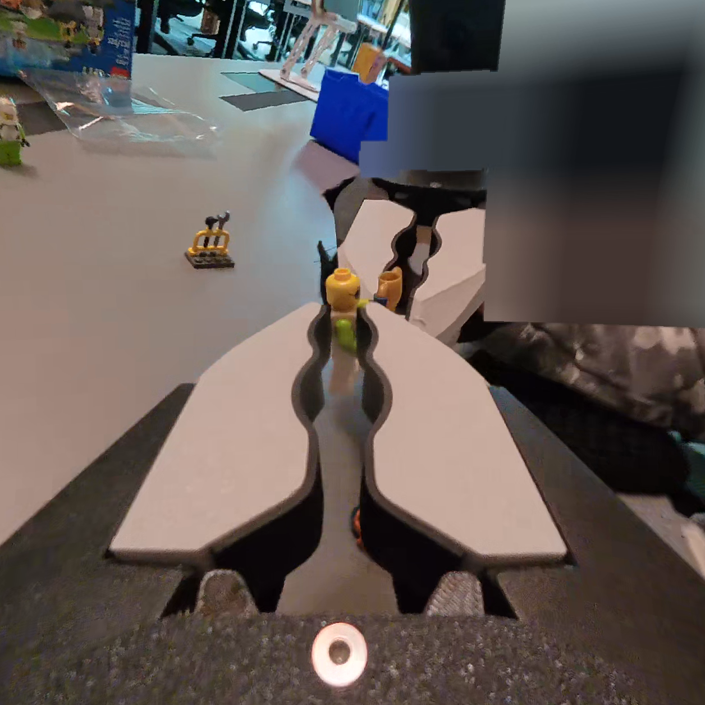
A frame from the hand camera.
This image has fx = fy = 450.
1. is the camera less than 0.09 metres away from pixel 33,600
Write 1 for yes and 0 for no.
1
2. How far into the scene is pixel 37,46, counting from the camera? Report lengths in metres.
around 0.41 metres
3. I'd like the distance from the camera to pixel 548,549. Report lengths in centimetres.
around 7 centimetres
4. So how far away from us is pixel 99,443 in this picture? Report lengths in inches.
around 8 inches
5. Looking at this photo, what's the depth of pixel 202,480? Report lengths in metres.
around 0.07 metres
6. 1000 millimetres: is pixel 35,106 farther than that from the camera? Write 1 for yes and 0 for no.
0
